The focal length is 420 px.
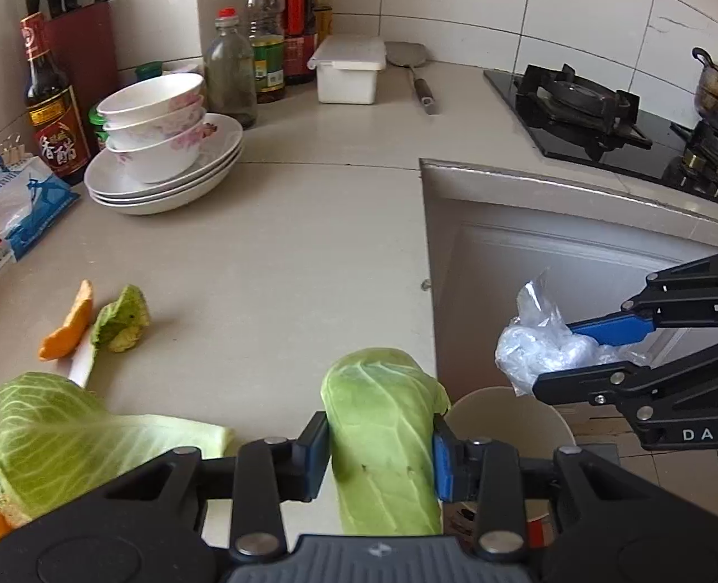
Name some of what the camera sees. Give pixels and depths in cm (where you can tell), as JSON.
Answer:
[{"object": "counter", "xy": [295, 261], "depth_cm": 33.8}, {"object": "white box", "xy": [348, 70], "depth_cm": 55.4}, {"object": "vinegar bottle", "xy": [50, 112]}]

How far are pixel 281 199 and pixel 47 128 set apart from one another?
1.086 ft

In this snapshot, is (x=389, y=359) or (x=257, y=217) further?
(x=257, y=217)

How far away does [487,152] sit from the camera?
0.502 metres

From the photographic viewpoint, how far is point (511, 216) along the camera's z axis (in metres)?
0.576

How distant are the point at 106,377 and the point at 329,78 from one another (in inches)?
20.00

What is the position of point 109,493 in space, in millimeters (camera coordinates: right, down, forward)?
(-53, 41, 68)

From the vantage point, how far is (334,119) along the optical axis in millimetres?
556

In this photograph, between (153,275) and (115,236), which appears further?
(115,236)

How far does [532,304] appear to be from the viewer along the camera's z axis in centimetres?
20.1

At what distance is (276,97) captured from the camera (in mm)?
609

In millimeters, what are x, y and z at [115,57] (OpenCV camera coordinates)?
(-369, -360, 473)

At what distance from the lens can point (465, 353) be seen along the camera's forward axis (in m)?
0.821

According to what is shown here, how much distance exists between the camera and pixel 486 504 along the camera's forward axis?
69 millimetres

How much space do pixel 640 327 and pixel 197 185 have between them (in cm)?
36.9

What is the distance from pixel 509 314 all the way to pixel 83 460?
697mm

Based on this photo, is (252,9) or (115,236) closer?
(115,236)

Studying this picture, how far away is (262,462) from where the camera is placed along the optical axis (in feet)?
0.292
